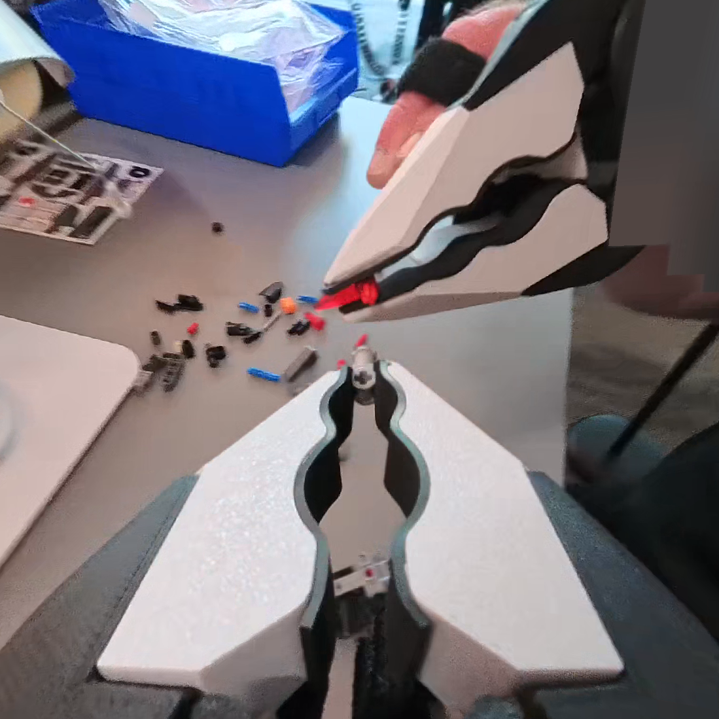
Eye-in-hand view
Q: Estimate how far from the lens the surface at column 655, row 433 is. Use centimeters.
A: ~139.0 centimeters.
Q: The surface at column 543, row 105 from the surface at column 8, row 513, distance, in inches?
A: ~13.0 inches.
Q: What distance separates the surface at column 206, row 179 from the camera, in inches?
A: ~23.1 inches.
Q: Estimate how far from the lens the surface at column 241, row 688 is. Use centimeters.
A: ~6.1 centimeters.
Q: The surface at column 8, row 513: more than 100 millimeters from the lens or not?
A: Yes.
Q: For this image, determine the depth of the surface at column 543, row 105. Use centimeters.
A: ~17.4 centimeters.
